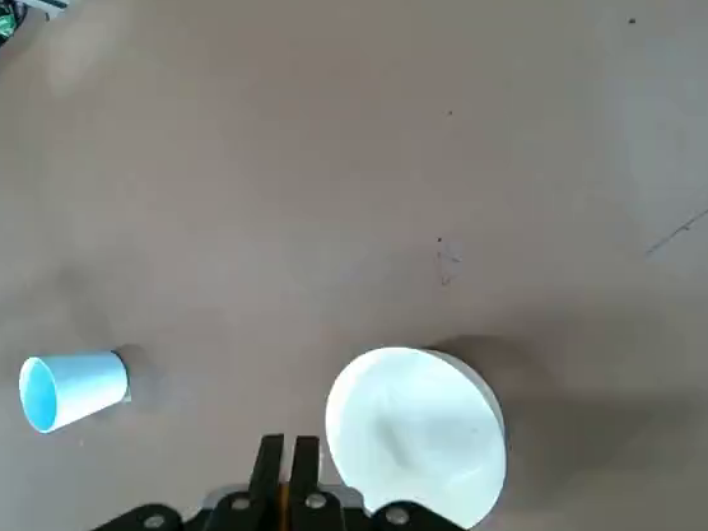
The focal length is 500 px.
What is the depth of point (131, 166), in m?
0.500
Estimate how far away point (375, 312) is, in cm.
36.2
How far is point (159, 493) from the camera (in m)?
0.528
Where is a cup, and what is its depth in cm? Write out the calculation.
Location: (63, 387)
Opposite edges: (71, 355), (76, 419)
Size in pixels = sqrt((76 - 71)^2 + (419 - 355)^2) = 64 px
Physical size: about 6.3 cm
Distance = focal length * physical size / size in pixels = 500 * 6.3 / 64 = 49.2 cm
